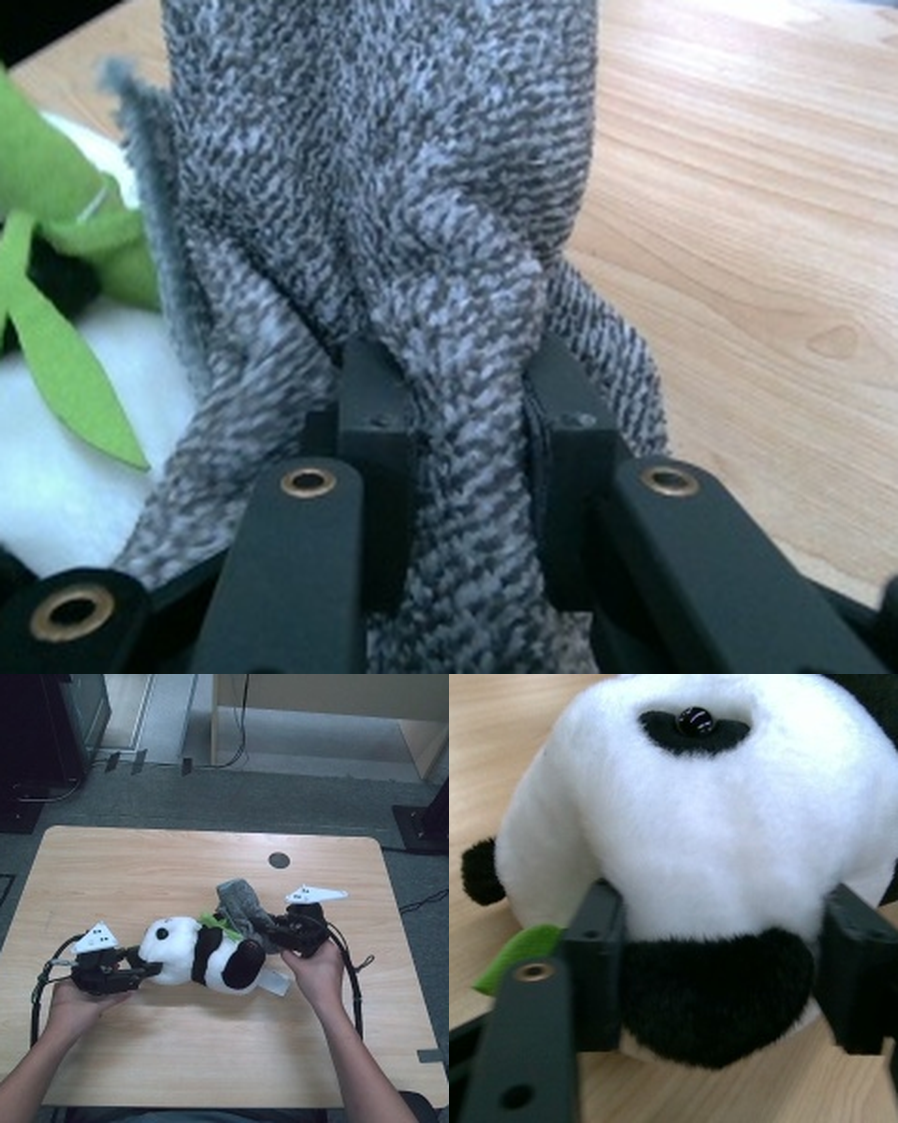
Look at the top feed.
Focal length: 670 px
Operator: How far away does point (593, 447) sit from the point where this was shot? Use a full sentence.
Robot: The distance from the camera to point (593, 447) is 77 millimeters.
Operator: Looking at this photo, is point (698, 356) farther from the camera than point (529, 38)?
Robot: yes
Operator: Is point (838, 261) less than 200 millimeters away from where the picture was taken?
Robot: no
Operator: what is distance of point (205, 554) to the camera
Use a full sentence.
Robot: Point (205, 554) has a depth from the camera of 85 millimeters.
Operator: Say the depth of point (421, 341). Use a full sentence.
Robot: Point (421, 341) has a depth from the camera of 85 millimeters.
